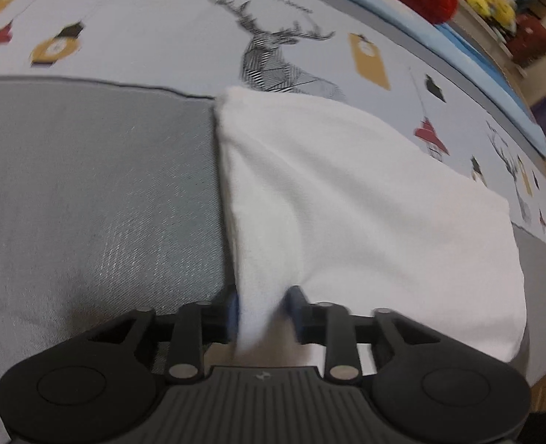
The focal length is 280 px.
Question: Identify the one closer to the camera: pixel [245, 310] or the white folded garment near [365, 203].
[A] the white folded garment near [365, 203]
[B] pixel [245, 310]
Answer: B

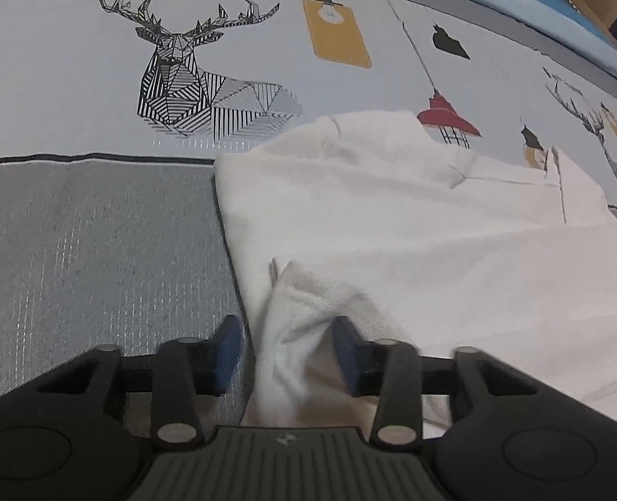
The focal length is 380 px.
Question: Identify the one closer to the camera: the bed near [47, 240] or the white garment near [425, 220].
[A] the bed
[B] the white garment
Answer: A

